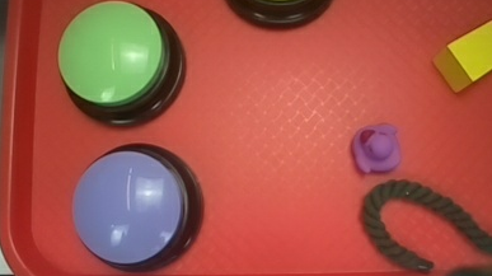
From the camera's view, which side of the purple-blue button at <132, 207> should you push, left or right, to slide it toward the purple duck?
left
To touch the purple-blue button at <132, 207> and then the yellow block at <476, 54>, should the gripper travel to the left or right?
right
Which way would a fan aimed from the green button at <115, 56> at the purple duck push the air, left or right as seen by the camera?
right
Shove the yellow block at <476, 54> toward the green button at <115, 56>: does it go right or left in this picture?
left
